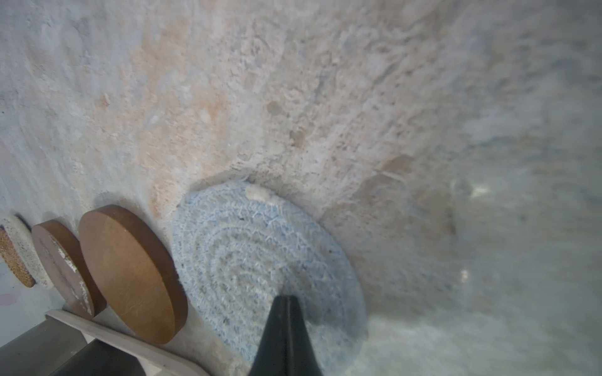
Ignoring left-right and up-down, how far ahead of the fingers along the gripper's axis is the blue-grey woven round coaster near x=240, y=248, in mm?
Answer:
Roughly 14 millimeters
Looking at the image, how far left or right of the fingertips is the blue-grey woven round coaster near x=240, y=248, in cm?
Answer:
1.9 centimeters to the left
